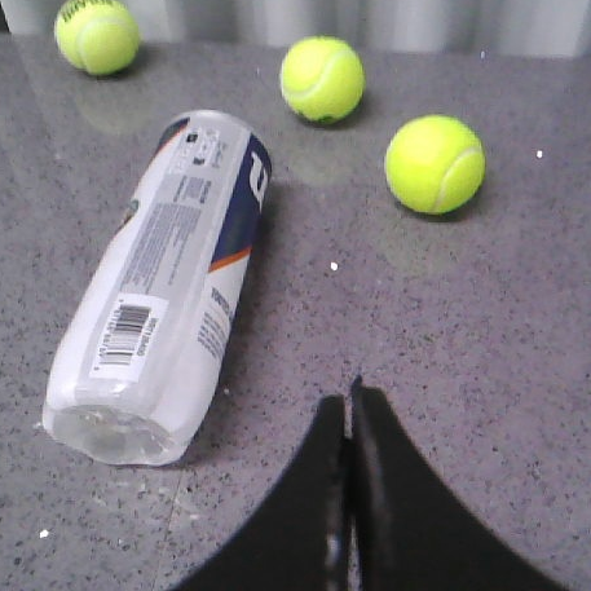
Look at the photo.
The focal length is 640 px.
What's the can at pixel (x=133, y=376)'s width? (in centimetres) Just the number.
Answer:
7.2
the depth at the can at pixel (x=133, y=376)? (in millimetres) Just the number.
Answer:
272
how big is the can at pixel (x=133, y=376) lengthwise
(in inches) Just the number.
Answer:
8.2
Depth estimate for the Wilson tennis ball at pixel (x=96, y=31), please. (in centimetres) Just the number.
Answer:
52.4
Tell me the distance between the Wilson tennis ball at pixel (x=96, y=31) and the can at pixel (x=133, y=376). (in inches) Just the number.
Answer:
14.3
